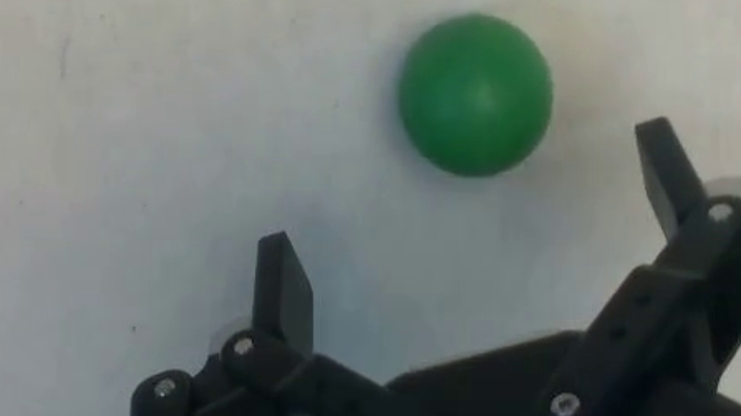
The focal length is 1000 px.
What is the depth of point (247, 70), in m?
0.308
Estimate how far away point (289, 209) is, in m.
0.337
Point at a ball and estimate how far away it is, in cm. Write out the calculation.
Pixel: (476, 80)
Edge pixels: (474, 14), (474, 174)
Apparent size = 174 − 14 = 160 px
True size ≈ 4.3 cm
Distance from the camera = focal length × true size ÷ apparent size = 1000 × 4.3 ÷ 160 = 26.9 cm
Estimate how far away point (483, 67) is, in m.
0.268
